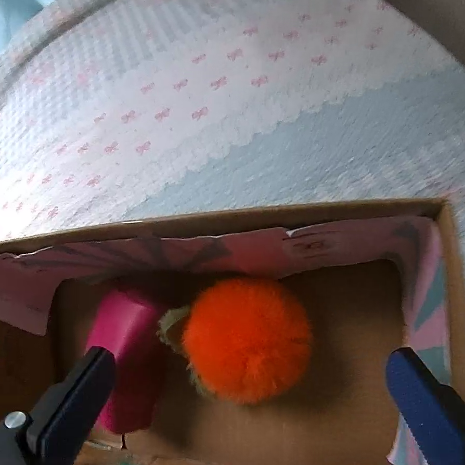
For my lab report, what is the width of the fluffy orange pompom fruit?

3 inches

